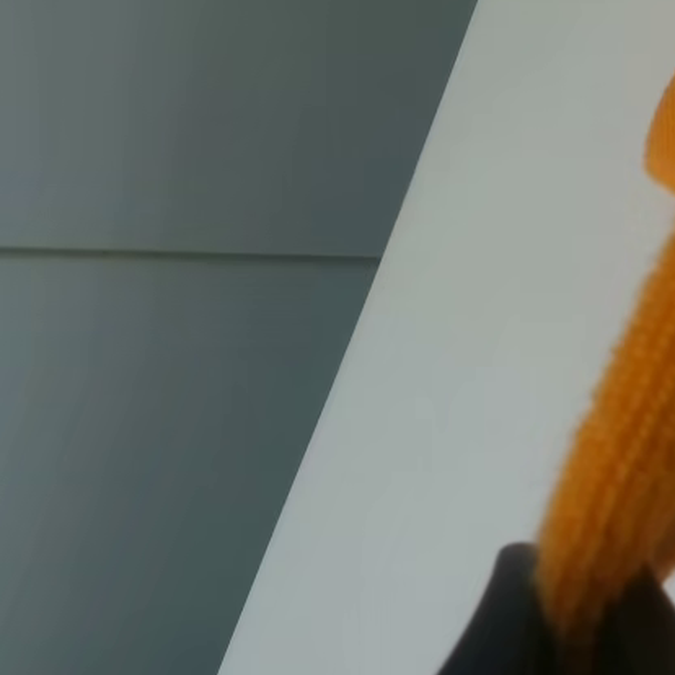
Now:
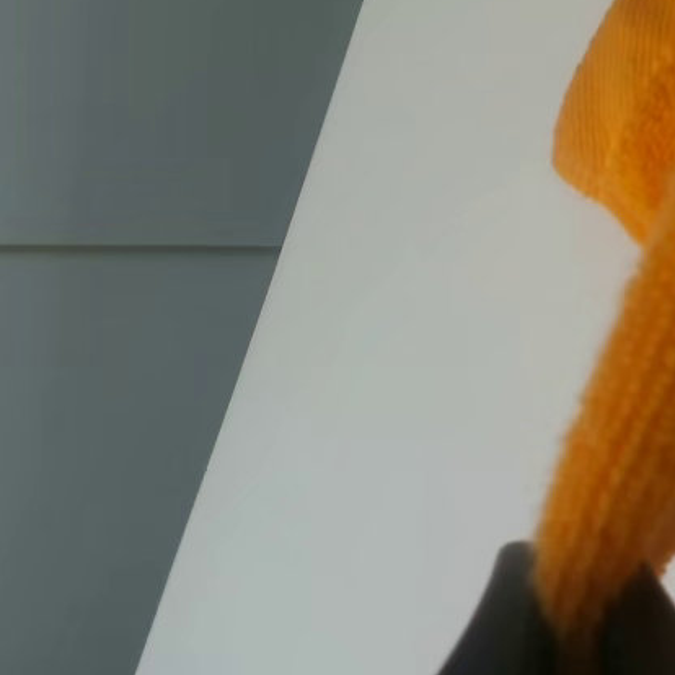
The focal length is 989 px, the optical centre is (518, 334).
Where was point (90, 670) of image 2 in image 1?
[161, 661]
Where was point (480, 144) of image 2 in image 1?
[577, 152]
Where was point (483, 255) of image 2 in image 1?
[579, 245]
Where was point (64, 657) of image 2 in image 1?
[139, 647]
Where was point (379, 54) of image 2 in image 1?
[485, 80]
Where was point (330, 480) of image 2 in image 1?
[434, 446]
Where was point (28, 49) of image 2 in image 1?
[149, 80]
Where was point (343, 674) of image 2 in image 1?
[444, 615]
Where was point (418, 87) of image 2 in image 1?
[521, 106]
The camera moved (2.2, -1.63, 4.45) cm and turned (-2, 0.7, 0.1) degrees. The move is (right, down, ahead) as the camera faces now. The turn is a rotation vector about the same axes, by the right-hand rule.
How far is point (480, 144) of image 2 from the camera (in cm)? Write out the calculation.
Match in image 1: (577, 152)
Lens distortion: small
Without the rotation = (577, 152) rotated by (2, -0.7, -0.1) degrees = (565, 116)
Parallax in x = 565 - 480 = 85 px
Pixels from centre = 565 - 518 = 47 px
Depth = (focal length * move right - pixels from centre * move ahead) / parallax = (989 * 2.2 - 47 * 4.45) / 85 = (2175.8 - 209.15) / 85 = 1966.65 / 85 = 23.1 cm
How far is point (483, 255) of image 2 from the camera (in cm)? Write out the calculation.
Match in image 1: (579, 245)
Lens distortion: small
Without the rotation = (579, 245) rotated by (2, -0.7, -0.1) degrees = (567, 210)
Parallax in x = 567 - 483 = 84 px
Pixels from centre = 567 - 518 = 49 px
Depth = (focal length * move right - pixels from centre * move ahead) / parallax = (989 * 2.2 - 49 * 4.45) / 84 = (2175.8 - 218.05) / 84 = 1957.75 / 84 = 23.3 cm
